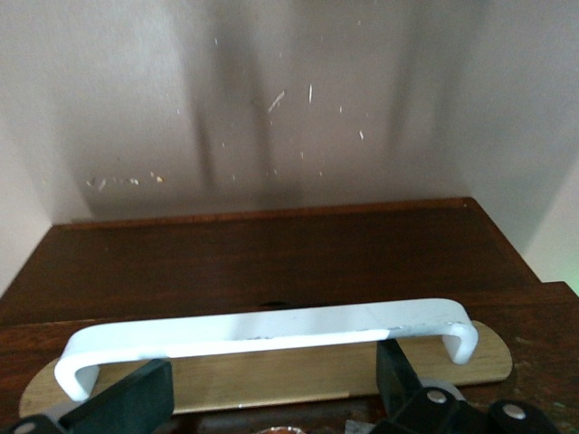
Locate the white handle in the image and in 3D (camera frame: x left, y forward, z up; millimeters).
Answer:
(270, 330), at (8, 137, -43)

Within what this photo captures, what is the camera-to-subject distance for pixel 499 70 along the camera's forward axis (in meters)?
0.226

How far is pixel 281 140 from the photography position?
24.4 cm

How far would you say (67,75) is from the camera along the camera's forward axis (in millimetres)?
207

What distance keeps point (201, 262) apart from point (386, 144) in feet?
0.509

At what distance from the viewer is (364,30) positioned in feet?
0.670

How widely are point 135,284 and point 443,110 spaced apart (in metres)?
0.236

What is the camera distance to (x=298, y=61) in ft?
0.697

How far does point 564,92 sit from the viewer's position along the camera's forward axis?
23.9cm

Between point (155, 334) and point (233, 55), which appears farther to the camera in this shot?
point (233, 55)

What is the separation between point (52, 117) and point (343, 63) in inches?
7.38

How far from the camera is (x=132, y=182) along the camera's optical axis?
256mm

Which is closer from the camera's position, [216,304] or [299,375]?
[299,375]

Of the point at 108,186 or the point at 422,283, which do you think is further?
the point at 108,186

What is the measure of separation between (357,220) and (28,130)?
0.233 meters

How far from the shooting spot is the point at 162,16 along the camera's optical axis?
0.192 meters

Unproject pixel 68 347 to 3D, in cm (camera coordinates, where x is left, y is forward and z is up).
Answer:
(8.8, 13.7, -5.0)

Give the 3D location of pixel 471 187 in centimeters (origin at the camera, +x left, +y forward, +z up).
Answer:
(-14.6, 28.4, 2.7)
